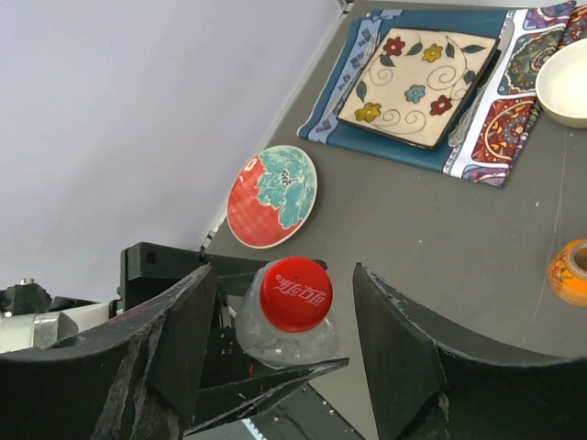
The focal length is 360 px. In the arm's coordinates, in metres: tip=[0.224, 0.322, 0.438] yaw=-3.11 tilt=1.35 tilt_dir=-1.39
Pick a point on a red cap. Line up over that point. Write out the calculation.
Red cap: pixel (296, 286)
Going straight down, the gripper lands at: (284, 271)
Offset right in the picture ≈ 0.006 m
Offset up in the picture ≈ -0.007 m
Picture right, in the arm's axes = (cos(yaw), sin(yaw)) = (cos(-3.11), sin(-3.11)) = (-1.000, -0.032)
Picture up, in the arm's axes = (-sin(yaw), cos(yaw)) = (0.032, -1.000)
Move = offset right * picture right + offset up * picture up = 0.006 * (-1.000, -0.032) + (-0.007) * (0.032, -1.000) = (-0.006, 0.007) m
Target = tip + move = (0.224, 0.322) + (-0.006, 0.007) = (0.218, 0.329) m
Length of the move = sqrt((-0.006)^2 + 0.007^2) = 0.009 m
Already lined up (within 0.02 m)? 0.009 < 0.02, so yes
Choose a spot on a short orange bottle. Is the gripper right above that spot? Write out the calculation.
Short orange bottle: pixel (567, 269)
Going straight down, the gripper lands at: (284, 271)
Offset right in the picture ≈ 0.135 m
Offset up in the picture ≈ 0.067 m
Picture right, in the arm's axes = (cos(yaw), sin(yaw)) = (cos(-3.11), sin(-3.11)) = (-1.000, -0.032)
Picture up, in the arm's axes = (-sin(yaw), cos(yaw)) = (0.032, -1.000)
Move = offset right * picture right + offset up * picture up = 0.135 * (-1.000, -0.032) + 0.067 * (0.032, -1.000) = (-0.133, -0.071) m
Target = tip + move = (0.224, 0.322) + (-0.133, -0.071) = (0.091, 0.251) m
Length of the move = sqrt((-0.133)^2 + (-0.071)^2) = 0.151 m
Lined up (within 0.02 m)? 0.151 >= 0.02, so no
